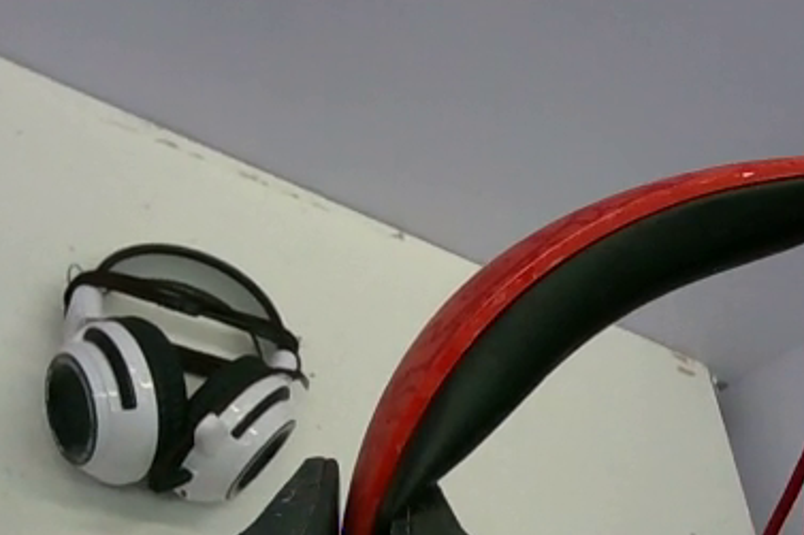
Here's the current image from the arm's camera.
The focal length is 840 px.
Prompt: From the camera's view, to reach the white-and-black headphones, which way must the black-lined red headband travel horizontally?
Response: left

Prompt: Is the black-lined red headband down or up from the white-and-black headphones, going by the image?
Response: up

Prompt: For grasp planning: is the width of the white-and-black headphones more than 7 centimetres? Reply YES or NO.
Response: YES

Prompt: depth check: moving the white-and-black headphones to the black-lined red headband, does it go closer to the camera or farther from it?
Response: closer

